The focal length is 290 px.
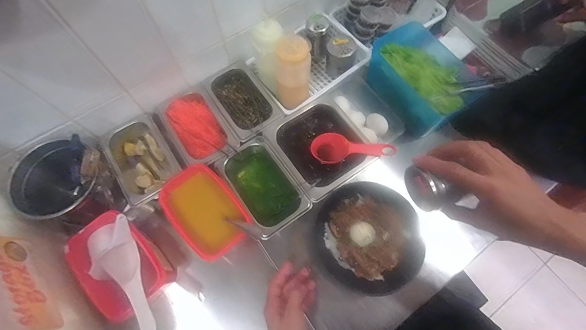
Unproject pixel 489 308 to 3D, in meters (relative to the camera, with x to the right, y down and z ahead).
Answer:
(0.856, 0.624, 1.242)

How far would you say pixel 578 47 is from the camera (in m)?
0.55

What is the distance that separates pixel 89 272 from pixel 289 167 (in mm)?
365

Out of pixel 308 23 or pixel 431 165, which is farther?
pixel 308 23

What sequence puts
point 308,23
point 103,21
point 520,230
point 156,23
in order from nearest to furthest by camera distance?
point 520,230, point 103,21, point 156,23, point 308,23

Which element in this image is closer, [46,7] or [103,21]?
[46,7]

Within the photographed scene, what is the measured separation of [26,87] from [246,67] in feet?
1.18

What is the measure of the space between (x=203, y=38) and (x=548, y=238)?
0.58m

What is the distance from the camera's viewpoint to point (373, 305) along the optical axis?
49.9cm

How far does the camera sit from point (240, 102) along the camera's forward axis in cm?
61.1

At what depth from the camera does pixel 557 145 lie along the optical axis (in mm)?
677

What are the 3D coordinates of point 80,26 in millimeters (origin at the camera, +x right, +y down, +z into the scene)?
(-296, -193, 398)

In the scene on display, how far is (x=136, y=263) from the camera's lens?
464mm

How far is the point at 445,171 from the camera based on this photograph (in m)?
0.33

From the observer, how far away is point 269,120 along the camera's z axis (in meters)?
0.57

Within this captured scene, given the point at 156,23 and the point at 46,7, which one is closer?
the point at 46,7

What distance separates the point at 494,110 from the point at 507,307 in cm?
97.8

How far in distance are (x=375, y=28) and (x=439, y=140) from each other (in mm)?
291

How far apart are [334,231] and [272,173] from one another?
0.16 meters

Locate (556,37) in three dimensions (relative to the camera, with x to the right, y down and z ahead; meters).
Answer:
(0.580, -0.280, 0.627)

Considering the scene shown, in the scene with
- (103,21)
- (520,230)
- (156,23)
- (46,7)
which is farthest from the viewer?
(156,23)

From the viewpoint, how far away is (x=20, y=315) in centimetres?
34.1

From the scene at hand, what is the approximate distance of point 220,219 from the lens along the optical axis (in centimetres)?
50.1
